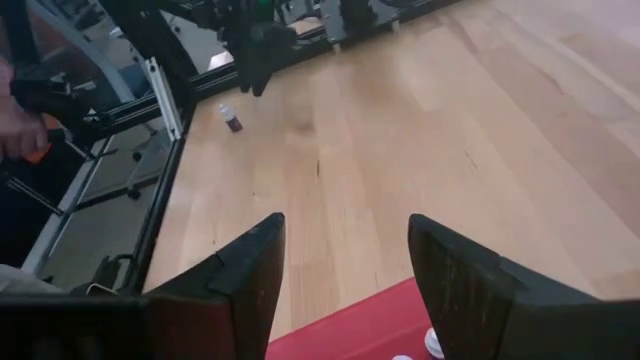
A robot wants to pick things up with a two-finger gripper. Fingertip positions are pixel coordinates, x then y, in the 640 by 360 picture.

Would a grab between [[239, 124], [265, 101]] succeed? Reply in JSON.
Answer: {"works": false, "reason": "slips"}

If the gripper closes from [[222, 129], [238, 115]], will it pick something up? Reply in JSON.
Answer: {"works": true}

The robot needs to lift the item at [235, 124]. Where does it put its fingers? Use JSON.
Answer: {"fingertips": [[223, 129], [243, 116]]}

